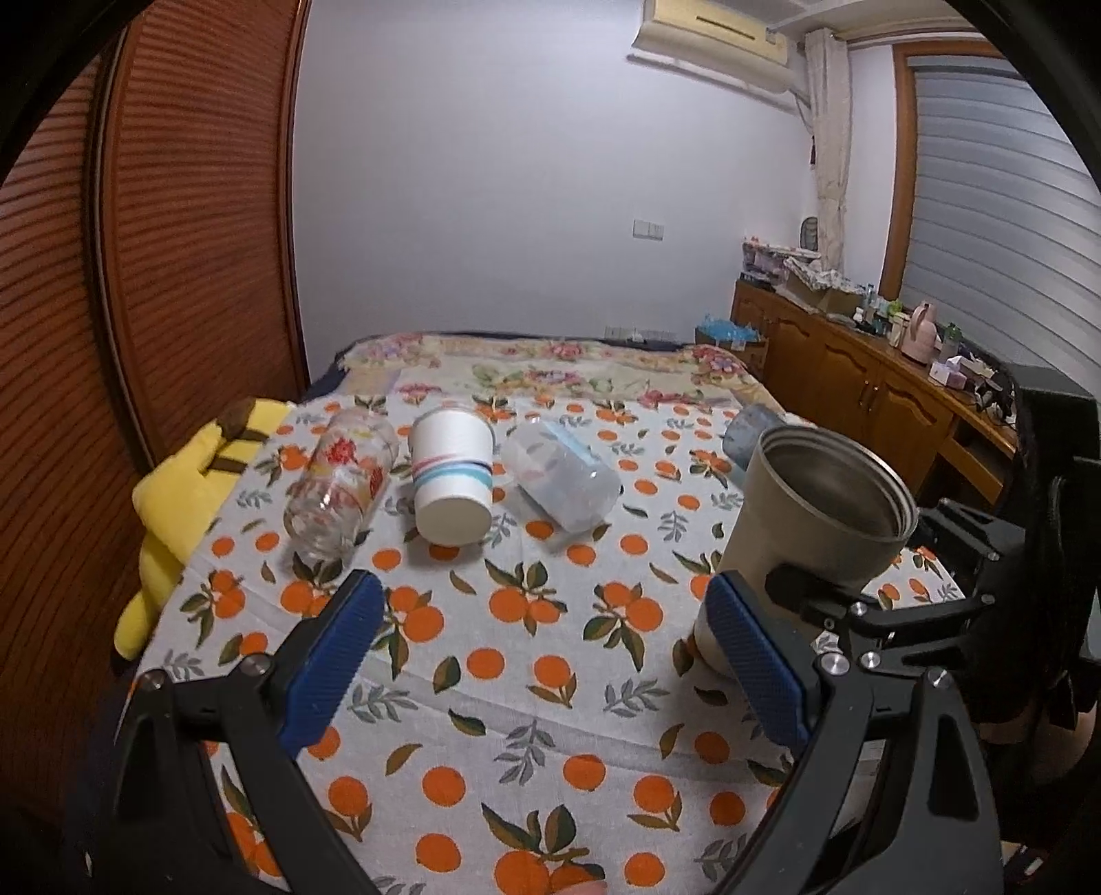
[request] What's the minimum gripper opening that fits around the paper cup at (449,439)?
A: 5.4 cm B: 20.4 cm C: 10.5 cm
[reply] A
[request] Quick question, how long is the paper cup at (449,439)?
A: 5.1 cm B: 20.7 cm C: 10.3 cm
[reply] C
[request] Which has the larger distance to the camera, the orange-print cloth at (533,732) or the patterned cloth at (414,365)?
A: the patterned cloth B: the orange-print cloth
[reply] A
